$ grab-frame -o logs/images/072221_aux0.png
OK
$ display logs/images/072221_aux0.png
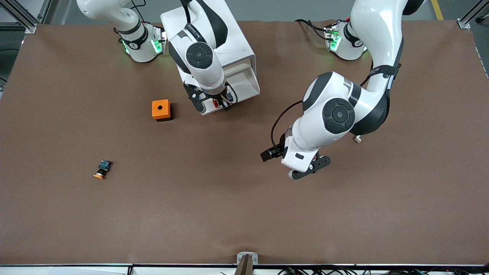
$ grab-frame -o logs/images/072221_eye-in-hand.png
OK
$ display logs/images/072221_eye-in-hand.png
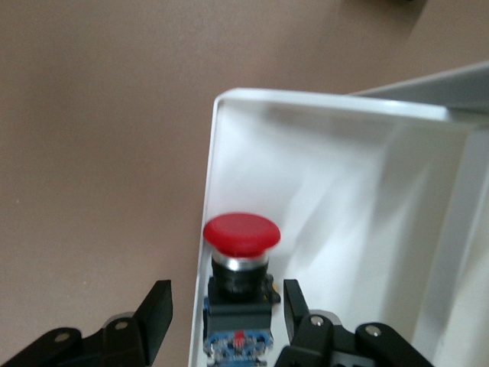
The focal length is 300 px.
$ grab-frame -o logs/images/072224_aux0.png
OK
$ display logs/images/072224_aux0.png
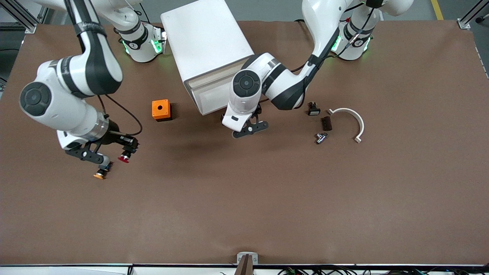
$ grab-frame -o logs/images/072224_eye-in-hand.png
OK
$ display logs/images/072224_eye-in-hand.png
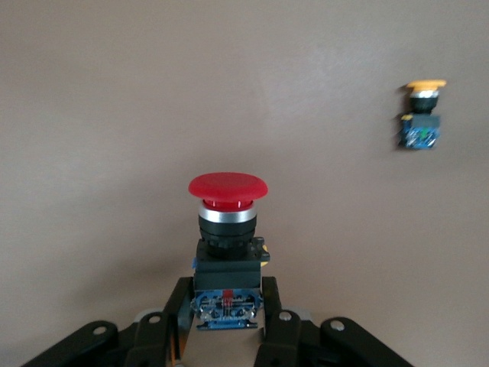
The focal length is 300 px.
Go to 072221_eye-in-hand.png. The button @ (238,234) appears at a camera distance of 13 centimeters.
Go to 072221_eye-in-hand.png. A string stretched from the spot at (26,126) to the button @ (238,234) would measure 27 centimeters.
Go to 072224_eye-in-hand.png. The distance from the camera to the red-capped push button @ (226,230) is 14 centimeters.
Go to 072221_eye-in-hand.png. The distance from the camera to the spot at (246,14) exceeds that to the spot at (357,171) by 13 centimeters.
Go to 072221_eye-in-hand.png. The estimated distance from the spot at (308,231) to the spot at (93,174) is 24 centimeters.
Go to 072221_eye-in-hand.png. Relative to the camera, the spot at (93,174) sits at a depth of 30 centimeters.
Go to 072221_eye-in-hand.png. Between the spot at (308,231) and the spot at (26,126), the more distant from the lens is the spot at (26,126).
